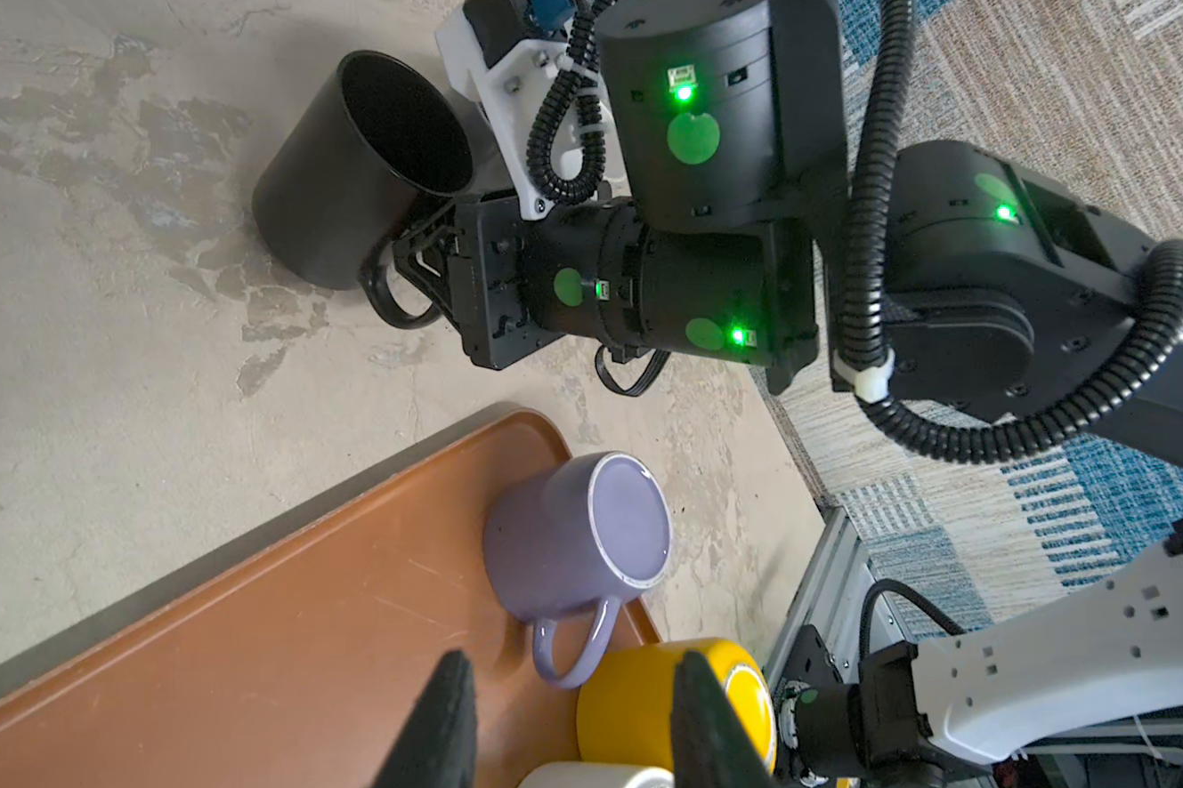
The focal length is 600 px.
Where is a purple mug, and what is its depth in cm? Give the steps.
Pixel: (578, 530)
Endpoints: (505, 607), (669, 520)
Size in pixels = sqrt((669 - 505)**2 + (607 - 520)**2) = 186 px
Physical size ~ 11.0 cm
Depth = focal length * physical size / size in pixels = 600 * 11.0 / 186 = 35.5 cm
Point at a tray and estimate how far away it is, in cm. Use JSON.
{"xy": [180, 764], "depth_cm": 23.7}
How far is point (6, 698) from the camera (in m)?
0.204
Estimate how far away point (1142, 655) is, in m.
0.301
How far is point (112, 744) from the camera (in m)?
0.226
